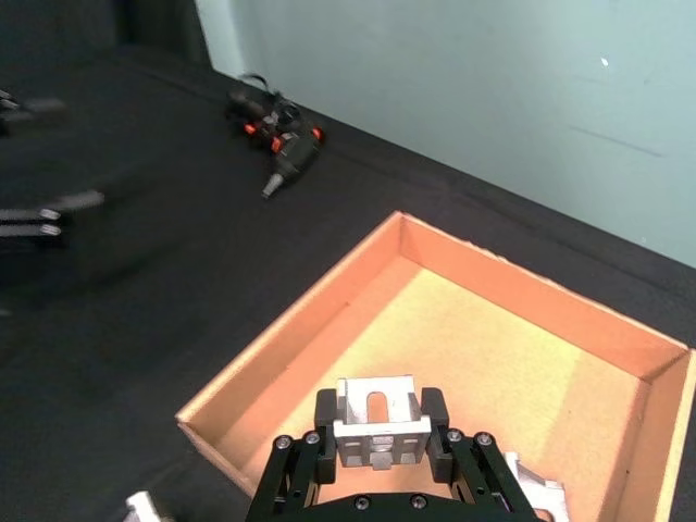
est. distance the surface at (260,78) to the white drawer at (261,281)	not visible
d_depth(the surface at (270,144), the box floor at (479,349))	6 inches
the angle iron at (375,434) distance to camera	6 inches
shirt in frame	false
